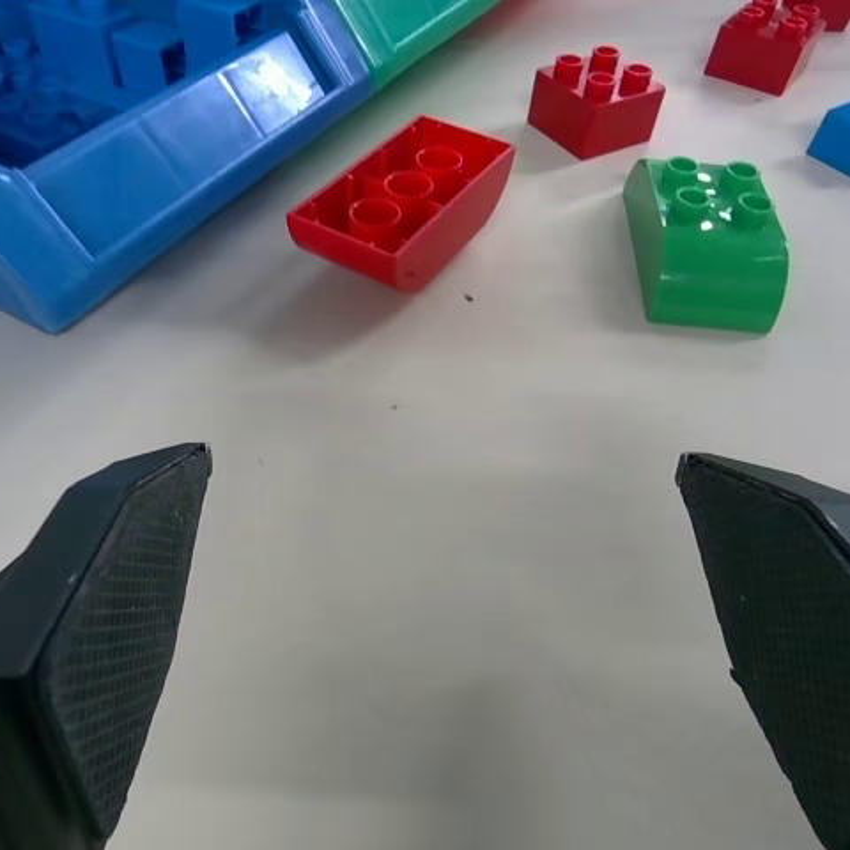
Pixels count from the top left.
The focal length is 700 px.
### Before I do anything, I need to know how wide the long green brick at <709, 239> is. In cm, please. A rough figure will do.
about 4 cm

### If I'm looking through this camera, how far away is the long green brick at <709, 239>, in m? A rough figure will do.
about 0.17 m

